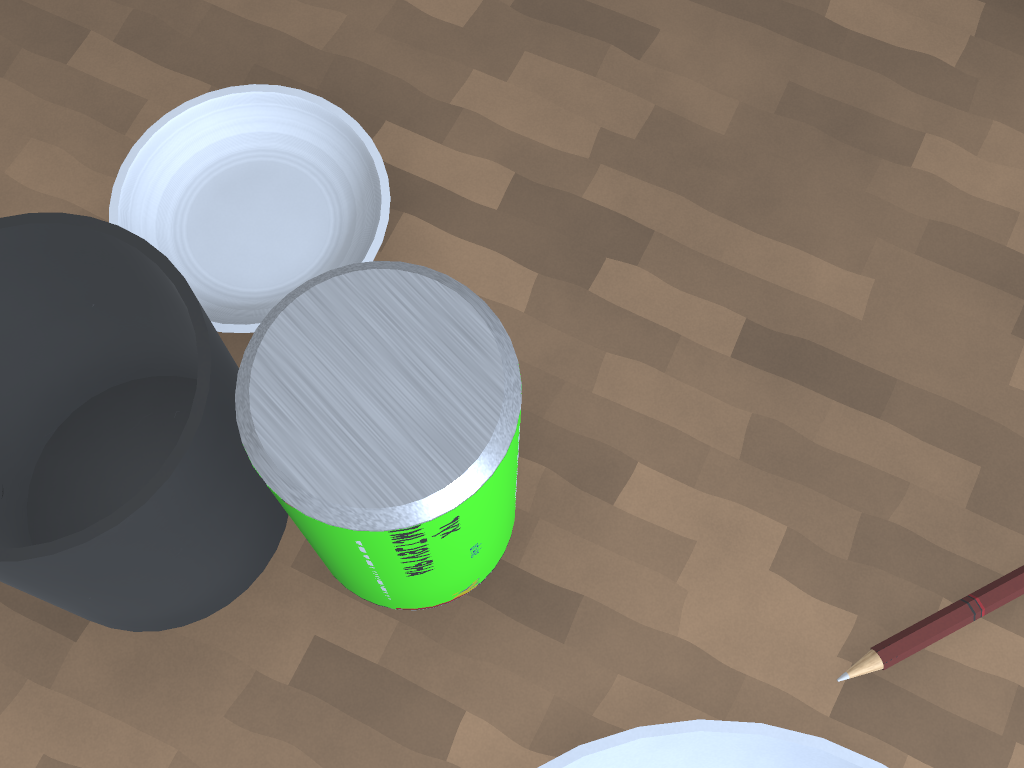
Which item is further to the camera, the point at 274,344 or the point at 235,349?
the point at 235,349

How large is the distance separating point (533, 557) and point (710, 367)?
9.0cm

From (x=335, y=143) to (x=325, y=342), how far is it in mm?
165

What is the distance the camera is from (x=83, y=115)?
0.427 m

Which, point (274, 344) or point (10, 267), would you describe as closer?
point (274, 344)

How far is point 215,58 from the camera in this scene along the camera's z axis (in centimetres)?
43.6

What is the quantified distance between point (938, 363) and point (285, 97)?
24.6cm

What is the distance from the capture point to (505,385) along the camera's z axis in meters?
0.264

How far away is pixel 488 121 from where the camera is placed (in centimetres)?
42.8

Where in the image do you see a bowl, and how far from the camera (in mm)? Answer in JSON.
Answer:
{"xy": [254, 196], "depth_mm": 412}

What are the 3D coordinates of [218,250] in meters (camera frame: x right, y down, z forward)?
(-0.103, -0.047, 0.404)

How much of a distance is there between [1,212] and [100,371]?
0.280 feet

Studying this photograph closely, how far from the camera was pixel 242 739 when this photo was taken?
353 millimetres

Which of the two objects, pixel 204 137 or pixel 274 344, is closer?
pixel 274 344

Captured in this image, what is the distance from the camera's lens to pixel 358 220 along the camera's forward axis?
404mm

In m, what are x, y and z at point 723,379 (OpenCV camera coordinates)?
(0.072, -0.002, 0.395)

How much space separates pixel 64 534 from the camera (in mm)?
370

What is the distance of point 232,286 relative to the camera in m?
0.400
